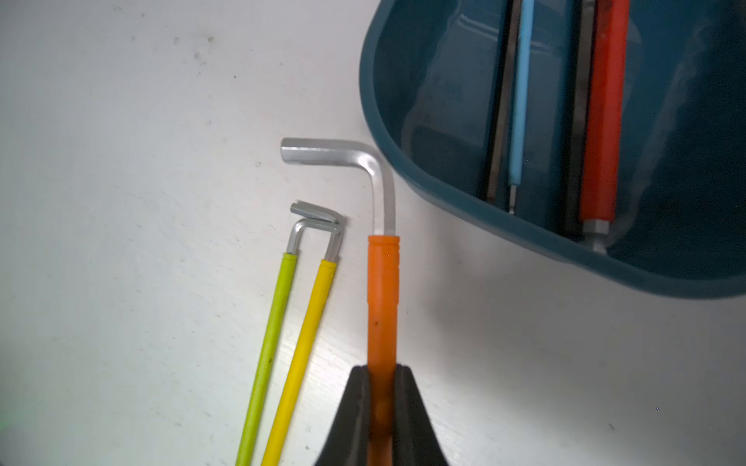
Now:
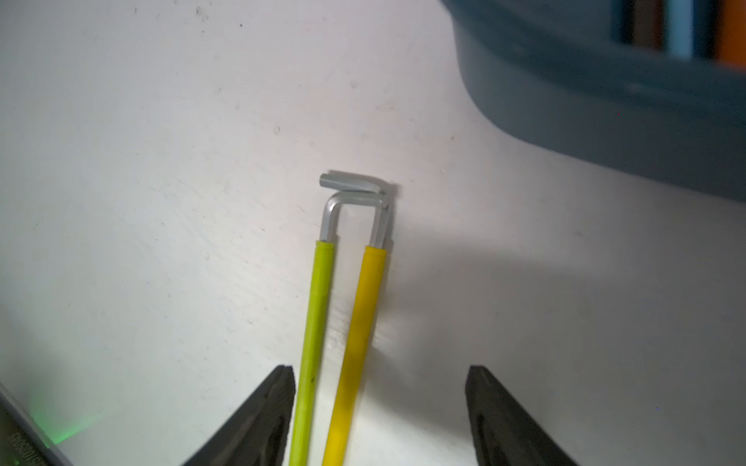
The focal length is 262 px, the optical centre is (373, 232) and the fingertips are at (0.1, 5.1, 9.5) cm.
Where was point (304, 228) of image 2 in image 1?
[273, 242]
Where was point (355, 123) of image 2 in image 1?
[321, 169]
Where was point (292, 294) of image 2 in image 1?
[258, 293]
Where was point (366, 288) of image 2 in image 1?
[319, 291]
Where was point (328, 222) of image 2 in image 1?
[294, 239]
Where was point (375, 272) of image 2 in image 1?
[327, 279]
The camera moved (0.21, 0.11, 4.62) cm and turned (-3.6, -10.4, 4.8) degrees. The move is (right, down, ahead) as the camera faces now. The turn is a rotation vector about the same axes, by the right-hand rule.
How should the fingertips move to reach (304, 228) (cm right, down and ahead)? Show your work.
In image 1: (273, 242)
Lens distortion: small
Corrected for the turn = (273, 242) rotated by (3.6, 10.4, -4.8) degrees = (325, 231)
Shift in x = 325 − 304 = 21 px
Pixels from centre = 325 − 373 = -48 px
Depth = (focal length × move right − pixels from centre × move ahead) ÷ shift = (262 × 0.21 − (-48) × 4.62) ÷ 21 = (55.02 − (-221.76)) ÷ 21 = 276.78 ÷ 21 = 13.2 cm
Right of the camera = (x − centre x) × depth ÷ focal length = (304 − 373) × 13.2 ÷ 262 = -3.5 cm
Down from the camera = (y − centre y) × depth ÷ focal length = (228 − 232) × 13.2 ÷ 262 = -0.2 cm
From the fingertips = (right, down, depth) − fingertips = (-3.5, -0.2, 13.2) − (0.1, 5.1, 9.5) = (-3.6, -5.3, 3.7) cm
Between the fingers? no
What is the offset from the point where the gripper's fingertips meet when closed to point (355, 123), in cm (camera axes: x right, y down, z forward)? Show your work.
In image 1: (321, 169)
Lens distortion: small
Corrected for the turn = (321, 169) rotated by (3.6, 10.4, -4.8) degrees = (363, 155)
Shift in y = 155 − 123 = 32 px
Pixels from centre = 155 − 232 = -77 px
Depth = (focal length × move down − pixels from centre × move ahead) ÷ shift = (262 × 0.11 − (-77) × 4.62) ÷ 32 = (28.82 − (-355.74)) ÷ 32 = 384.56 ÷ 32 = 12.0 cm
Right of the camera ≈ -0.8 cm
Down from the camera ≈ -4.6 cm
From the fingertips = (right, down, depth) − fingertips = (-0.8, -4.6, 12.0) − (0.1, 5.1, 9.5) = (-0.9, -9.7, 2.5) cm
Between the fingers? no
